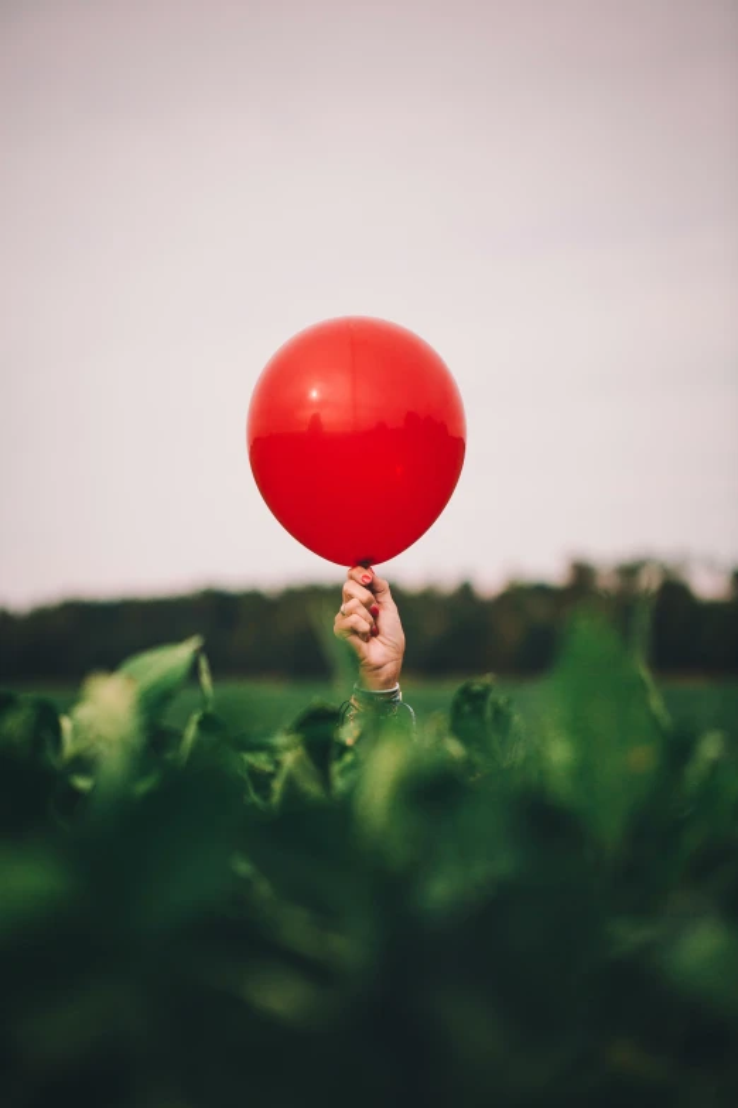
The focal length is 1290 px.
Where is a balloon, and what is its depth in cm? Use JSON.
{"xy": [356, 437], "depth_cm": 147.5}
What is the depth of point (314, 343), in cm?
150.7
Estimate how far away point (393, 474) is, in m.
1.490
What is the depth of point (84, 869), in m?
0.604
